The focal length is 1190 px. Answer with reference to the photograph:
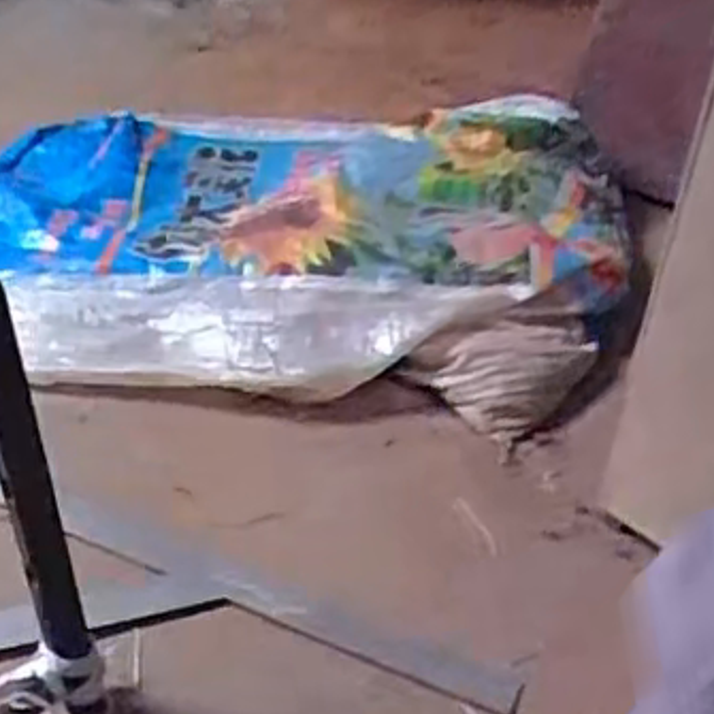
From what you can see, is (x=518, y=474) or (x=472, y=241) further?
(x=472, y=241)

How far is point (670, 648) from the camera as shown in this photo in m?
0.431

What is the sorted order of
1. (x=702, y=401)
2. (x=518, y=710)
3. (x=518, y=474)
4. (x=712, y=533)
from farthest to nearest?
(x=518, y=474), (x=702, y=401), (x=518, y=710), (x=712, y=533)

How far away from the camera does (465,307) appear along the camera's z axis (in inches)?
49.33

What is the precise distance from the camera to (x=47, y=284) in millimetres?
1290

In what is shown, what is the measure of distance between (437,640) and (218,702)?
0.668 feet

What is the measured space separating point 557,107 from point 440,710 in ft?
2.679

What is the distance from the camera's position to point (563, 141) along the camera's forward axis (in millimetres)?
1495

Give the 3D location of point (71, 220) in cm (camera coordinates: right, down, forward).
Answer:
(-33.0, -15.8, 136.4)

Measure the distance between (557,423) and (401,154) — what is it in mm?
385

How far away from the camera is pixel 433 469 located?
46.92 inches

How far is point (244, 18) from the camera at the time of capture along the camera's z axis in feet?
6.563

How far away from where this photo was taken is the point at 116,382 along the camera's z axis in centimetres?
122.1

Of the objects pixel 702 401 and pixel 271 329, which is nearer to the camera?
pixel 702 401

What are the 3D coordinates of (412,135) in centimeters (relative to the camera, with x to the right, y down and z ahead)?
(6.6, -26.8, 146.9)

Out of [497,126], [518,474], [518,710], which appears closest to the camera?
[518,710]

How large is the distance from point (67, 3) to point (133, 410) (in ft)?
3.265

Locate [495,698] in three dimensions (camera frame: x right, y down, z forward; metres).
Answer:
(0.115, 0.284, 0.988)

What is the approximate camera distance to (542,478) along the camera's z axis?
118.2 cm

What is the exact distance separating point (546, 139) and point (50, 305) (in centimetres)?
64.1

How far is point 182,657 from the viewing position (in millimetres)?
990

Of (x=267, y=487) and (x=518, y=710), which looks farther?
(x=267, y=487)

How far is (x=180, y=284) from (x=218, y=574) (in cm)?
37.0
